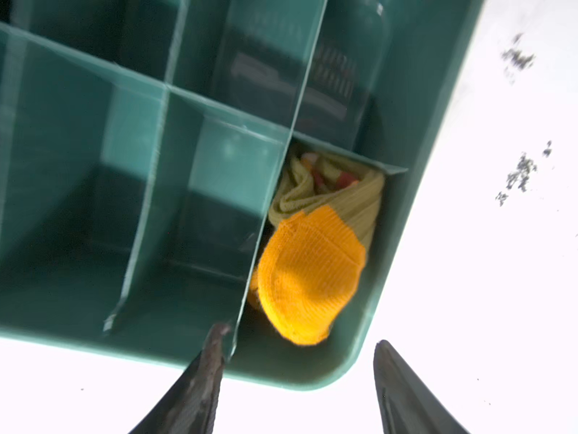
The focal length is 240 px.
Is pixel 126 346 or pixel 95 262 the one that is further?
pixel 95 262

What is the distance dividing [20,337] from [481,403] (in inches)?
14.80

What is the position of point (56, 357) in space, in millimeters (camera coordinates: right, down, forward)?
(-185, 105, 204)

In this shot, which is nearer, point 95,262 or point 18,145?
point 18,145

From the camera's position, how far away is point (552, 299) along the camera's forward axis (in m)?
0.234

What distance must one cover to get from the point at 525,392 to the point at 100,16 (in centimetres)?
47.4

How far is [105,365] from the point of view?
0.208 metres

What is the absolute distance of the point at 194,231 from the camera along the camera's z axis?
19.1 cm

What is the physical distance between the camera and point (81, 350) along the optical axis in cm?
11.6

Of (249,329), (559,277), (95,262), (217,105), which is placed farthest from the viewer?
(559,277)

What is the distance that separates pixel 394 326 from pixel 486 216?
0.126 metres

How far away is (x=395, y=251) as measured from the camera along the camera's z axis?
0.391 ft

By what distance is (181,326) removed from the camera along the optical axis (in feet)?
0.463

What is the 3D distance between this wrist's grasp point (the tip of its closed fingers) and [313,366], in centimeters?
4.8

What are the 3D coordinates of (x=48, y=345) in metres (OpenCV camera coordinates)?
(-0.107, 0.054, 0.115)

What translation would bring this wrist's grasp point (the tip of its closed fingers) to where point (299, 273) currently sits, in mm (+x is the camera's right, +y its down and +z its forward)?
(2, -25, 17)

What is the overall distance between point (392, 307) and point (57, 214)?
10.09 inches

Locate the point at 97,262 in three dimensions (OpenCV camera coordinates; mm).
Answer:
(-130, 29, 172)

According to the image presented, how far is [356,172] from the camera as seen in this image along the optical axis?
0.131 meters

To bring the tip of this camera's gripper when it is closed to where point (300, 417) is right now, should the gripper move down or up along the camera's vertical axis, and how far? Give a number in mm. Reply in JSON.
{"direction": "down", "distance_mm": 130}

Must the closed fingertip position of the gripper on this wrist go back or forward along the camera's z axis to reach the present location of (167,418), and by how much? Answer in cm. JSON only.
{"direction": "back", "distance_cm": 3.3}

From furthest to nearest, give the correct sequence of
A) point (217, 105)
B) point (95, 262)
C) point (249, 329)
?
point (95, 262), point (249, 329), point (217, 105)

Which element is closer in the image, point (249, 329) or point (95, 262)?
point (249, 329)

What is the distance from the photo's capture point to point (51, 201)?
144mm

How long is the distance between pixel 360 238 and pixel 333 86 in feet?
0.393

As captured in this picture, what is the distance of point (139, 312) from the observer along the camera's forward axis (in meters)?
0.142

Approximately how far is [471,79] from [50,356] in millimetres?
398
